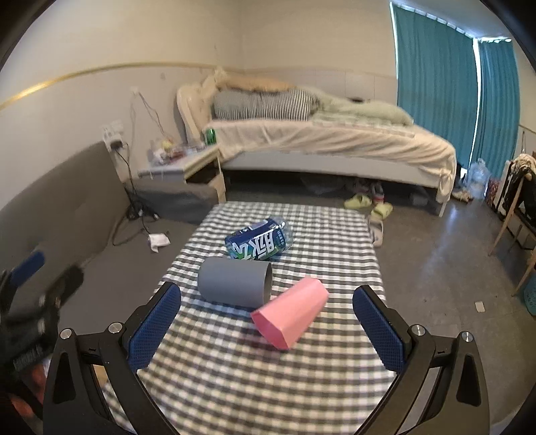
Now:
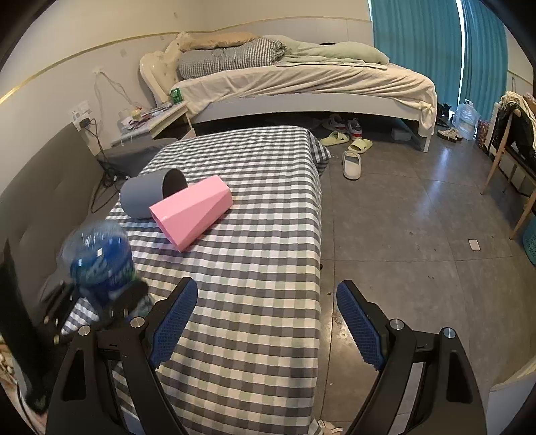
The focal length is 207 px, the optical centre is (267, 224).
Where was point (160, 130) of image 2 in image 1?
[193, 172]
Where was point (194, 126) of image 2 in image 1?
[223, 171]
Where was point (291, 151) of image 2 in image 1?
[358, 244]
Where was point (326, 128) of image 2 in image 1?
[349, 190]
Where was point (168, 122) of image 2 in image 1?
[201, 164]
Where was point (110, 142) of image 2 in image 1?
[138, 170]
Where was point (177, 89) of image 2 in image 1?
[212, 130]
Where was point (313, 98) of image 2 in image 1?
[344, 161]
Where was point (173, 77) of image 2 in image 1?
[207, 114]
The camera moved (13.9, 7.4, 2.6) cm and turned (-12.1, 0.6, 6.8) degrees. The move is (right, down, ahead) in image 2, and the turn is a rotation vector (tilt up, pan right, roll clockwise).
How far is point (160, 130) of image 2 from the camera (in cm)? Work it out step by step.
Match in image 1: (193, 172)
Lens distortion: too large to triangulate
Depth: about 101.5 cm
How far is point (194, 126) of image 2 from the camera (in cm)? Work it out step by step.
Match in image 1: (223, 171)
Lens distortion: too large to triangulate
Depth: about 145.1 cm
